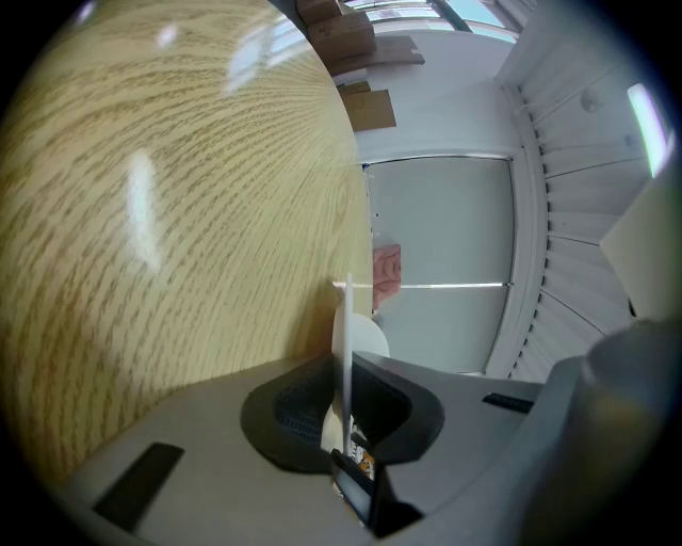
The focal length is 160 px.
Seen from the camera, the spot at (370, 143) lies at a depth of 157.8 cm.
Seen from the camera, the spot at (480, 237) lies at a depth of 155.9 cm.
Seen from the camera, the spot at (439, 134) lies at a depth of 130.9 cm.
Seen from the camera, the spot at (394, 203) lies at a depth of 180.2 cm.
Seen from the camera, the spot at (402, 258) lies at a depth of 192.2 cm.
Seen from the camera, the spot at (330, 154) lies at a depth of 14.6 cm.
